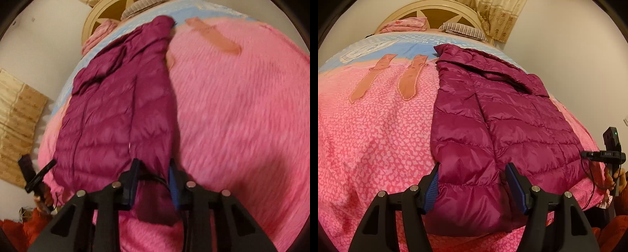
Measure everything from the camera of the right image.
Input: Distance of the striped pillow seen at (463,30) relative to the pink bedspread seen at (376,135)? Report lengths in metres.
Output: approx. 1.630 metres
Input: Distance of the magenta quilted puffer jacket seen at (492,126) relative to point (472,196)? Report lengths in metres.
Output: approx. 0.097 metres
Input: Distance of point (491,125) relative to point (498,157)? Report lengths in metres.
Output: approx. 0.047 metres
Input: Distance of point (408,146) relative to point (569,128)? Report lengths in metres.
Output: approx. 0.406 metres
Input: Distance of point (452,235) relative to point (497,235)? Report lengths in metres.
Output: approx. 0.050 metres
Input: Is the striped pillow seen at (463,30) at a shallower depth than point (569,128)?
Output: no
